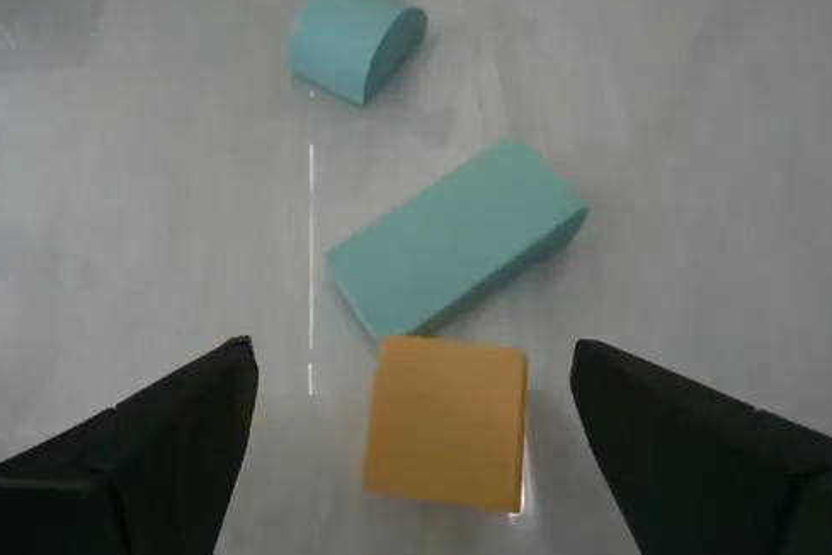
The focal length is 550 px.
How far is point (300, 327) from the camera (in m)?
0.14
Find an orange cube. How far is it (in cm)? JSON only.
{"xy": [446, 423], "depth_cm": 10.3}
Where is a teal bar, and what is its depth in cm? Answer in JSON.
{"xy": [456, 235], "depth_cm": 13.5}
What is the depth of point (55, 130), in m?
0.18
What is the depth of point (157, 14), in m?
0.19
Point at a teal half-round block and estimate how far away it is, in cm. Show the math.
Pixel: (354, 40)
Edges: (298, 13), (402, 64)
Size in the image = √((402 - 298)² + (64 - 13)²) = 116 px
Real size ≈ 3.4 cm
Depth = focal length × real size / size in the image = 550 × 3.4 / 116 = 16.1 cm
